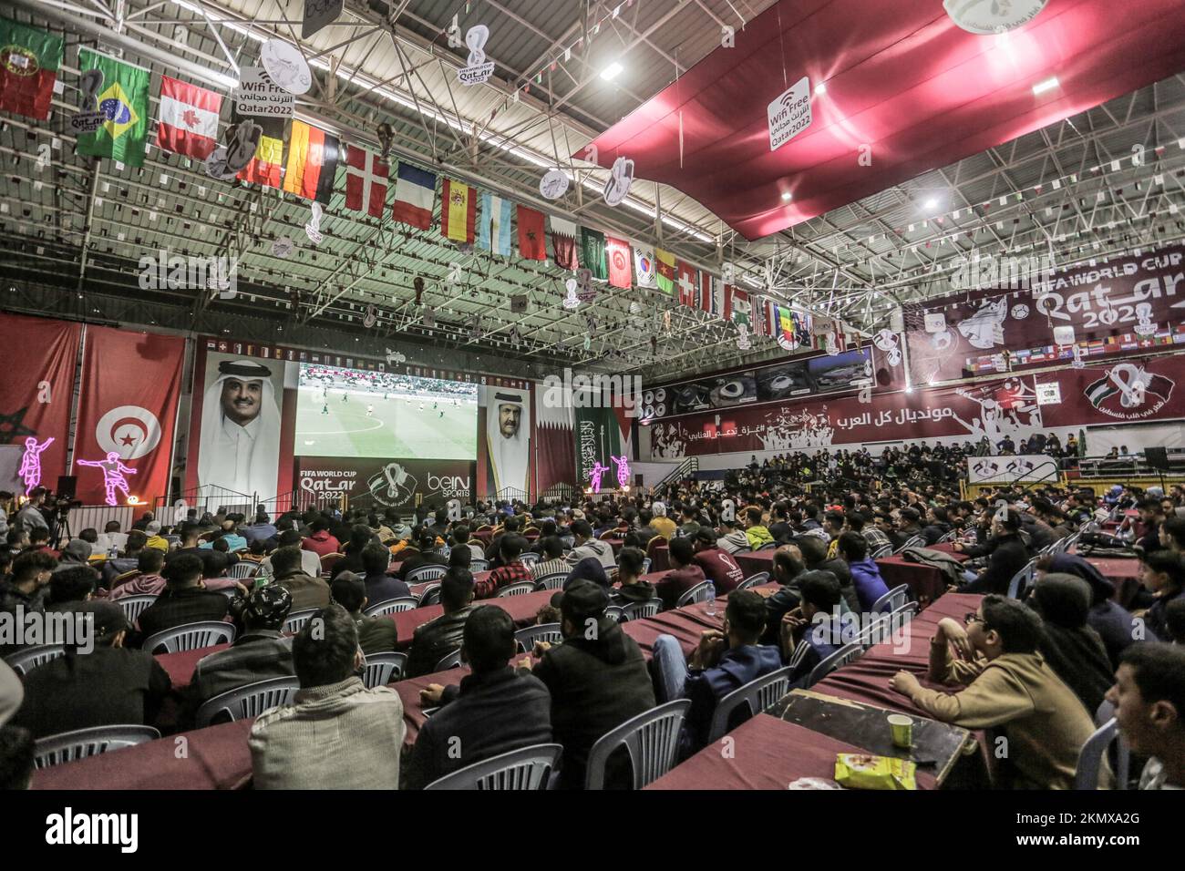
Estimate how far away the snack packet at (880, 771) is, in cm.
128.8
